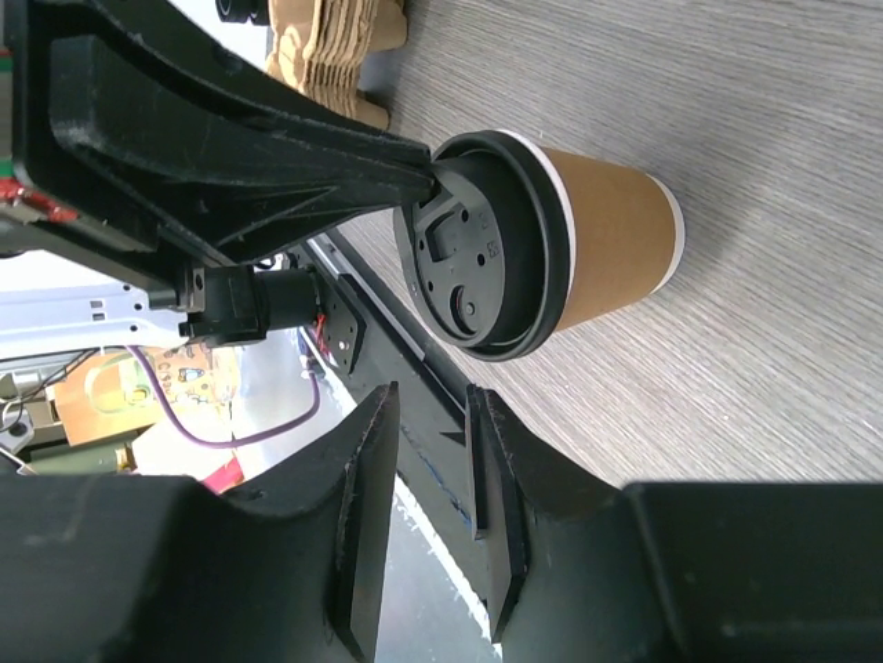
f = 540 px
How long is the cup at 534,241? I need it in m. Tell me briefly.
The maximum extent of the cup at 534,241 is roughly 0.111 m.

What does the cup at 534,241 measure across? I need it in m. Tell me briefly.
A gripper closing on the cup at 534,241 needs an opening of about 0.077 m.

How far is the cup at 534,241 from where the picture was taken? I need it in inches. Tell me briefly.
Relative to the camera, the cup at 534,241 sits at a depth of 7.2 in.

